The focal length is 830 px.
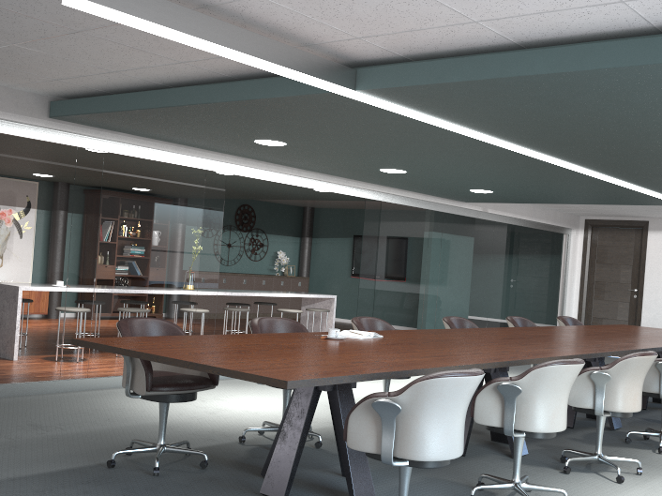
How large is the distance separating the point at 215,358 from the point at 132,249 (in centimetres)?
363

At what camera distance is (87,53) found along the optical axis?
4.73 meters

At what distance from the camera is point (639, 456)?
5433 mm

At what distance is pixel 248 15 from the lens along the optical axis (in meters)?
3.70

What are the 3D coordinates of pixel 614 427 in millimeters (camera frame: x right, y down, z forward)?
(2204, 1392, 6302)

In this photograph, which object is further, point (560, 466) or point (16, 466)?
point (560, 466)

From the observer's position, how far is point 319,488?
4194 mm

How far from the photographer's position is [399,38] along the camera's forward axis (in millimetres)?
3840

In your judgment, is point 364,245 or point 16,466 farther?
point 364,245

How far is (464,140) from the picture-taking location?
557cm

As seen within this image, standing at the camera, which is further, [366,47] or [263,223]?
[263,223]

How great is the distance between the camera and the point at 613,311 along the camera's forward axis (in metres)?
12.7

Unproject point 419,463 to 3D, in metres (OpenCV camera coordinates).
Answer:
(0.35, 0.85, 3.24)

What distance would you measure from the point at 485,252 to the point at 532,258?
137 cm

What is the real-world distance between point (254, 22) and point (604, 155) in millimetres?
2965

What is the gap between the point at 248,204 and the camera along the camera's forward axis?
621 inches

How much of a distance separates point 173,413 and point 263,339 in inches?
71.3

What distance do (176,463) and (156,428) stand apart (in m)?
0.90

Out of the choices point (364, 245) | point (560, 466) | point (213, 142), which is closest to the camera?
point (560, 466)

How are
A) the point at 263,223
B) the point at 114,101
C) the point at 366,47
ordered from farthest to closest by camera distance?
the point at 263,223 > the point at 114,101 > the point at 366,47

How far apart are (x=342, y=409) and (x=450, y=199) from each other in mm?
6456

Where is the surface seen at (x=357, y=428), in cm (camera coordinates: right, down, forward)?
(11, 72, 330)

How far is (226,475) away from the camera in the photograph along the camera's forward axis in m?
4.33
